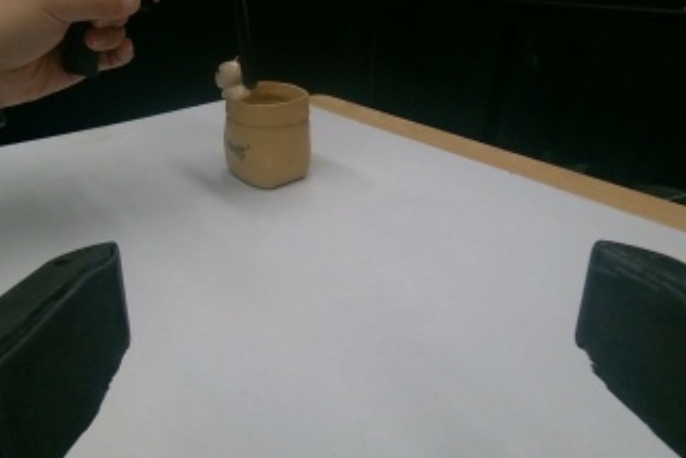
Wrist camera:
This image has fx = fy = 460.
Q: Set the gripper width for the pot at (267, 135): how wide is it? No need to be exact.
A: 73 millimetres
